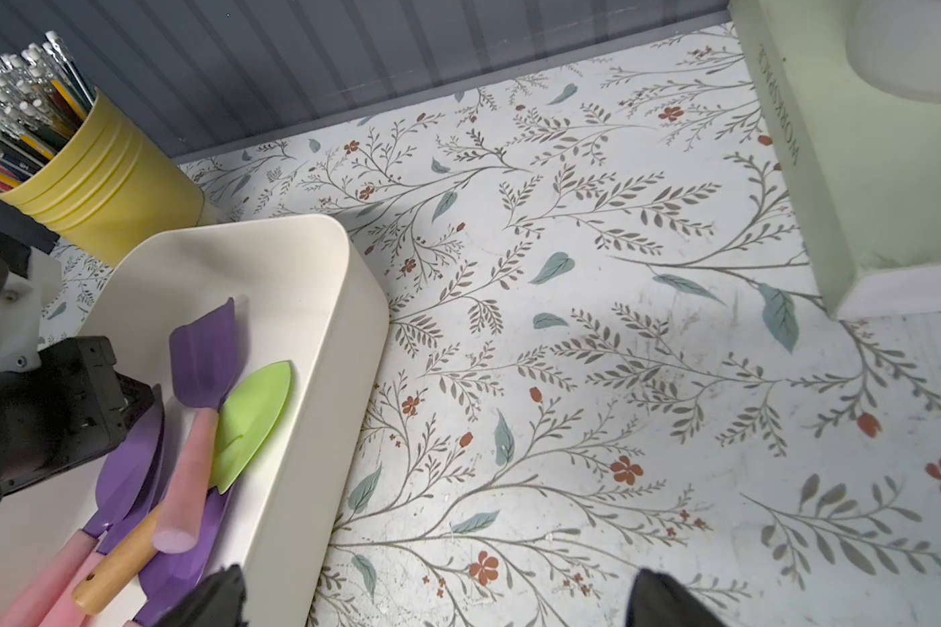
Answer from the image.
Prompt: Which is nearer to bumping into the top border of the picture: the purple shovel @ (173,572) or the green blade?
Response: the green blade

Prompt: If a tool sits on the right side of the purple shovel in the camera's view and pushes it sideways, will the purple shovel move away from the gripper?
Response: yes

